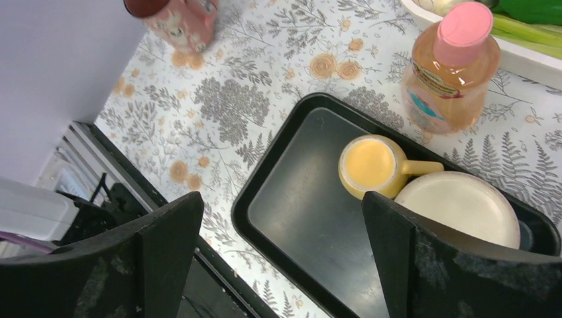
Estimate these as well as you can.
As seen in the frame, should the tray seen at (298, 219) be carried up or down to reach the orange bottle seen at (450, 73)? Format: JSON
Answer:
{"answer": "up"}
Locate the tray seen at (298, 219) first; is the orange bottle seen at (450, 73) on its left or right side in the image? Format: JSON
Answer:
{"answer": "right"}
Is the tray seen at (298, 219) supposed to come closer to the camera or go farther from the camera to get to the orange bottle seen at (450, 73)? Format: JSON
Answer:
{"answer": "closer"}
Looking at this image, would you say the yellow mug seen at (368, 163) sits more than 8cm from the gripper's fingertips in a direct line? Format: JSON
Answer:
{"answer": true}
